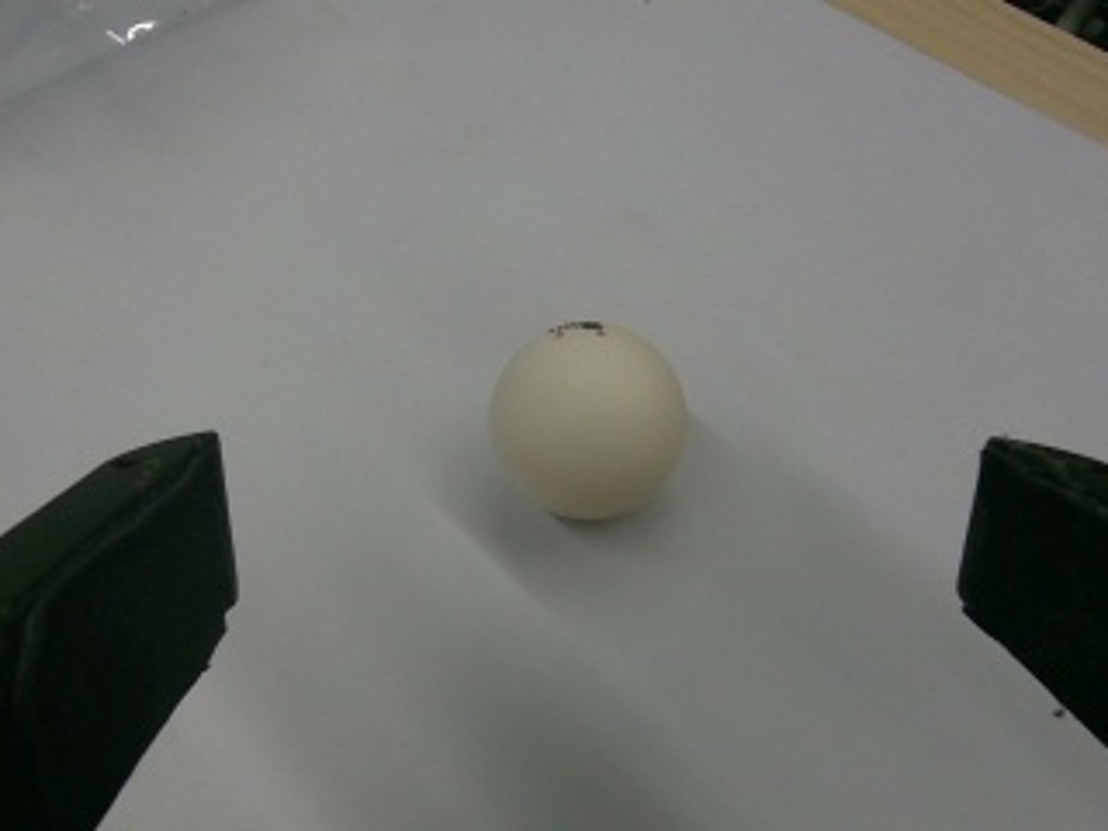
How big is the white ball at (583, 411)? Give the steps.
Physical size ≈ 3.8 cm
Opposite edges: (521, 350), (659, 487)
Size in the image = √((659 - 521)² + (487 - 350)²) = 194 px
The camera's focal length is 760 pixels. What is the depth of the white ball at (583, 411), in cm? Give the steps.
Distance from the camera = focal length × physical size / size in the image = 760 × 3.8 / 194 = 14.9 cm
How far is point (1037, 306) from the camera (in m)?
0.203
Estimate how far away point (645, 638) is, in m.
0.154
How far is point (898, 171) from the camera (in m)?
0.226
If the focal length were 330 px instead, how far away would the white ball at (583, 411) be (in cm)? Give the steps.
Distance from the camera = focal length × physical size / size in the image = 330 × 3.8 / 194 = 6.5 cm
